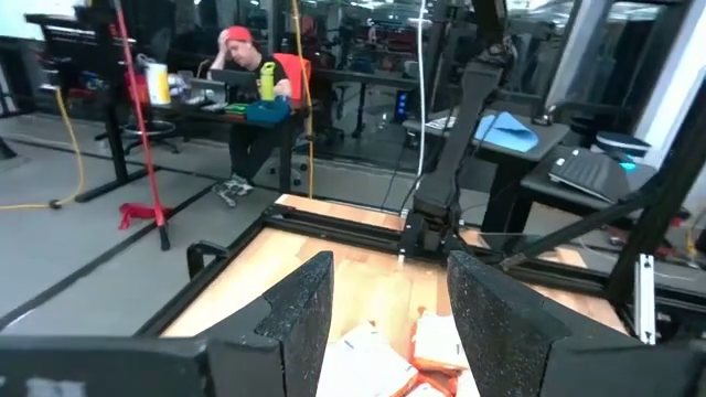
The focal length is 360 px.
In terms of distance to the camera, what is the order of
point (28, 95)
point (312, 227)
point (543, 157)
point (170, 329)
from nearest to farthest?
point (170, 329) → point (312, 227) → point (543, 157) → point (28, 95)

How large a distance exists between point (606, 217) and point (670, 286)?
0.822 ft

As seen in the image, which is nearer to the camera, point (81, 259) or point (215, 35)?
point (81, 259)

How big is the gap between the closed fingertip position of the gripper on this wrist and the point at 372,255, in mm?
641

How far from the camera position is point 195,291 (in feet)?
1.897

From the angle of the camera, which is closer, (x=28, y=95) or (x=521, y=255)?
(x=521, y=255)

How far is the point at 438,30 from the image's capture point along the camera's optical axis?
44.90 inches

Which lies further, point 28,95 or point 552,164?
point 28,95

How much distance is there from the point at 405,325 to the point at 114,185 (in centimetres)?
287.3

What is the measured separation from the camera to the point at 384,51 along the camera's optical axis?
3.394 m

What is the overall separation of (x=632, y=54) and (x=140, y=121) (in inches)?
152.60

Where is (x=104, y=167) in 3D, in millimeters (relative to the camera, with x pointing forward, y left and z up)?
(2965, 2113, 293)

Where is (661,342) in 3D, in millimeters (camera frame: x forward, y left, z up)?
(671, -579, -267)

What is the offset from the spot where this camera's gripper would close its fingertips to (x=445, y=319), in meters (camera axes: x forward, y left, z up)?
(0.426, -0.123, -0.157)

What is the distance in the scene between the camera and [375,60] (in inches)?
134.80

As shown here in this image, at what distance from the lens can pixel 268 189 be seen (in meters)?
2.984

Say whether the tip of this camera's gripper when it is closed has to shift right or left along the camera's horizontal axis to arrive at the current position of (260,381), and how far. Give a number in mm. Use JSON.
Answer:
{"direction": "left", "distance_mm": 23}

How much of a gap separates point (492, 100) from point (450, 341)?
0.438 meters

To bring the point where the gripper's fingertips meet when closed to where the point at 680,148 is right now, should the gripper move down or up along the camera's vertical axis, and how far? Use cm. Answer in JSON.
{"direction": "up", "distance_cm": 10.5}

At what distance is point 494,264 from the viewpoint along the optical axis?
713 mm

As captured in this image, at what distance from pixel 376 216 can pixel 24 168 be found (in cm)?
329.1

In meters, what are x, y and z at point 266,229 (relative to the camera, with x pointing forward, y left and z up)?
(0.787, 0.198, -0.061)

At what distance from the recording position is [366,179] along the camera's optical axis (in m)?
3.309

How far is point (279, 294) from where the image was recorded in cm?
7.5

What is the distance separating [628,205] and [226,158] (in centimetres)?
334.2

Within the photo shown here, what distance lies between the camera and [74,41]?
1917 millimetres

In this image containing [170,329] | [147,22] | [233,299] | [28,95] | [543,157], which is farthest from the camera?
[28,95]
